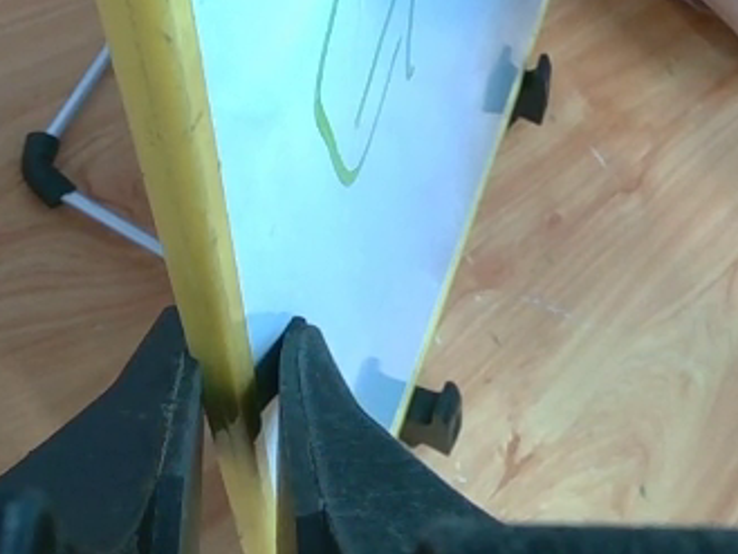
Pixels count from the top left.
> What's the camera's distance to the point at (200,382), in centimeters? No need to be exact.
about 11 centimeters
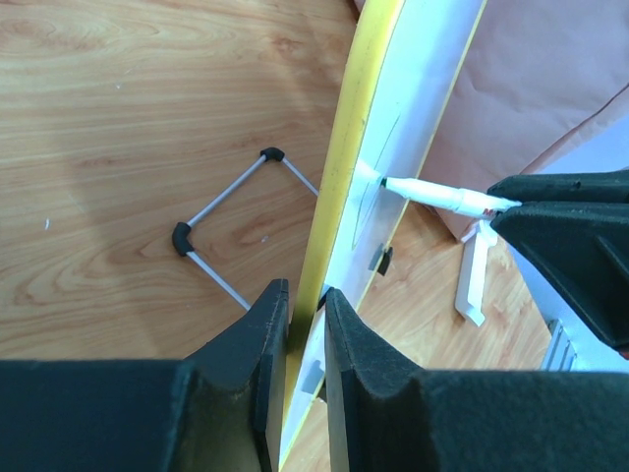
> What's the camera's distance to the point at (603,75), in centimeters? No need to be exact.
about 35 centimeters
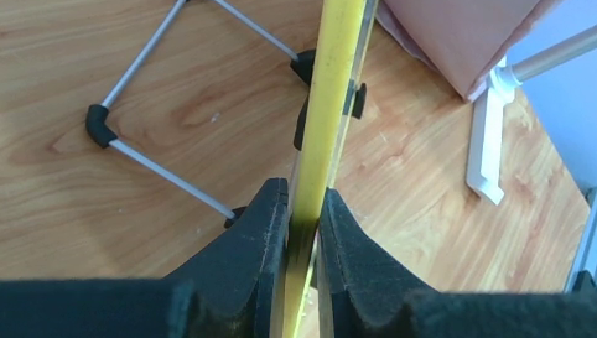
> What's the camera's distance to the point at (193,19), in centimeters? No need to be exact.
about 37 centimeters
